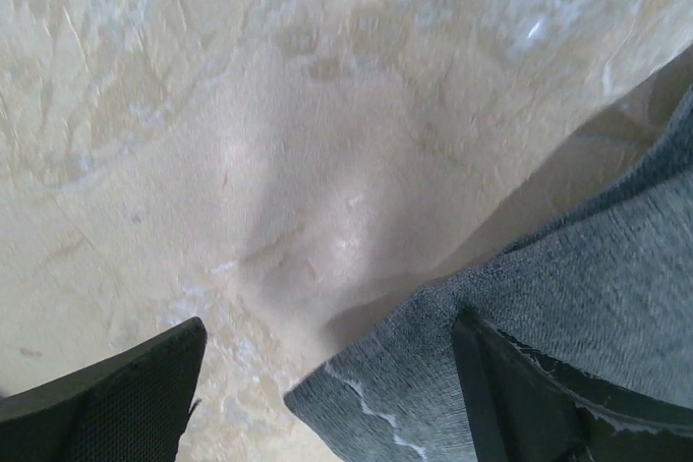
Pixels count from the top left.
gripper tip distance to the cloth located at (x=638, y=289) = 9.3 cm
